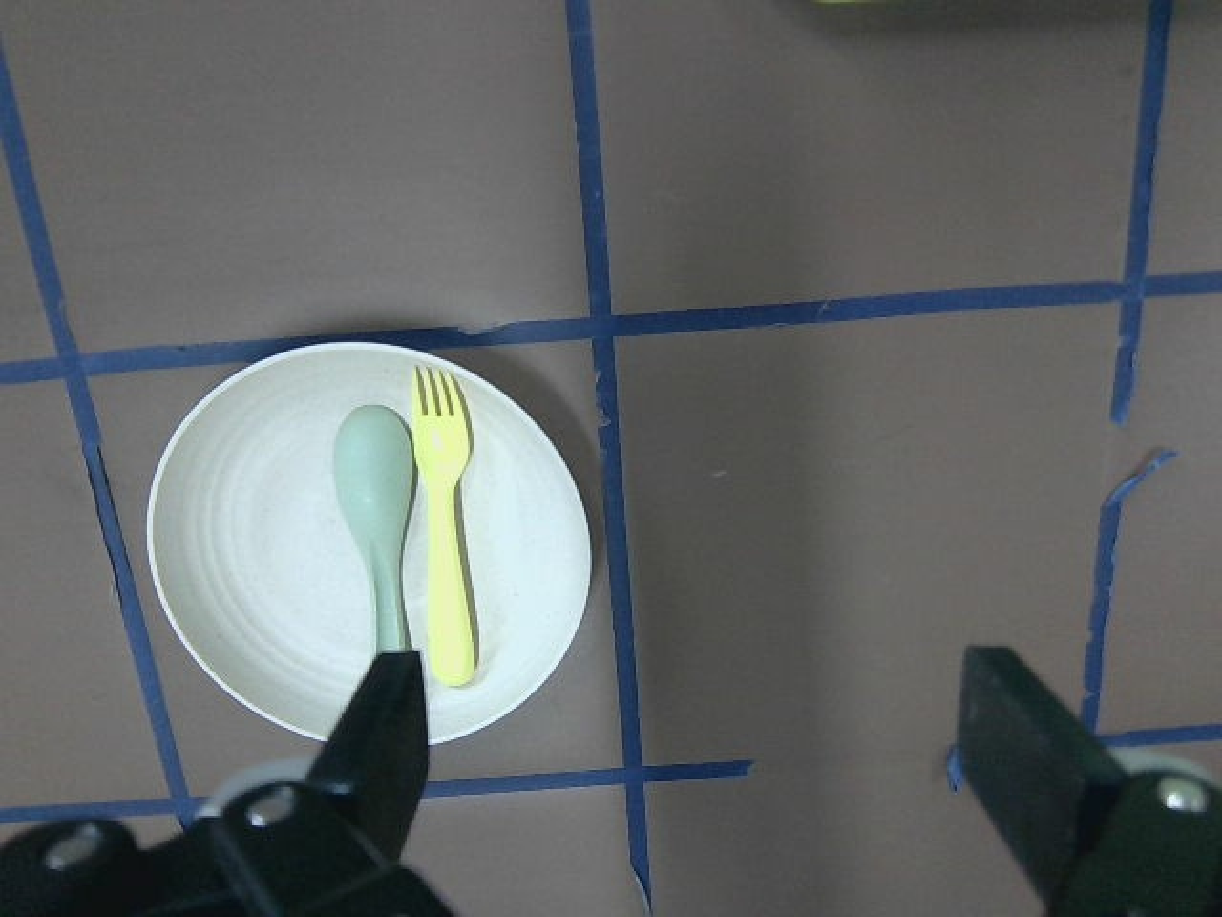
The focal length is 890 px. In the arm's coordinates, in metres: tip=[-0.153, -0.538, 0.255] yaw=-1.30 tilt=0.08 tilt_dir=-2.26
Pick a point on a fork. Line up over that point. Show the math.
Fork: at (440, 411)
Spot straight below the gripper: (638, 388)
Offset right in the image ≈ -0.090 m
Offset up in the image ≈ -0.006 m
Image right, in the arm's axes = (cos(yaw), sin(yaw)) = (cos(-1.30), sin(-1.30)) = (0.267, -0.964)
Image up, in the arm's axes = (-sin(yaw), cos(yaw)) = (0.964, 0.267)
Move = offset right × image right + offset up × image up = -0.090 × (0.267, -0.964) + (-0.006) × (0.964, 0.267) = (-0.030, 0.085) m
New position = tip + move = (-0.153, -0.538) + (-0.030, 0.085) = (-0.183, -0.453) m
Distance to move = √((-0.030)² + 0.085²) = 0.090 m
Lined up to begin with (within 0.02 m)? 0.090 ≥ 0.02, so no
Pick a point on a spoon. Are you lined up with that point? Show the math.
Spoon: at (375, 469)
Spot straight below the gripper: (638, 388)
Offset right in the image ≈ -0.121 m
Offset up in the image ≈ -0.031 m
Image right, in the arm's axes = (cos(yaw), sin(yaw)) = (cos(-1.30), sin(-1.30)) = (0.267, -0.964)
Image up, in the arm's axes = (-sin(yaw), cos(yaw)) = (0.964, 0.267)
Move = offset right × image right + offset up × image up = -0.121 × (0.267, -0.964) + (-0.031) × (0.964, 0.267) = (-0.062, 0.108) m
New position = tip + move = (-0.153, -0.538) + (-0.062, 0.108) = (-0.215, -0.430) m
Distance to move = √((-0.062)² + 0.108²) = 0.125 m
Lined up (within 0.02 m)? 0.125 ≥ 0.02, so no
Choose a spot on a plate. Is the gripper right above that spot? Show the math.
Plate: at (260, 581)
Spot straight below the gripper: (638, 388)
Offset right in the image ≈ -0.186 m
Offset up in the image ≈ -0.092 m
Image right, in the arm's axes = (cos(yaw), sin(yaw)) = (cos(-1.30), sin(-1.30)) = (0.267, -0.964)
Image up, in the arm's axes = (-sin(yaw), cos(yaw)) = (0.964, 0.267)
Move = offset right × image right + offset up × image up = -0.186 × (0.267, -0.964) + (-0.092) × (0.964, 0.267) = (-0.138, 0.155) m
New position = tip + move = (-0.153, -0.538) + (-0.138, 0.155) = (-0.291, -0.383) m
Distance to move = √((-0.138)² + 0.155²) = 0.208 m
Lined up (within 0.02 m)? 0.208 ≥ 0.02, so no
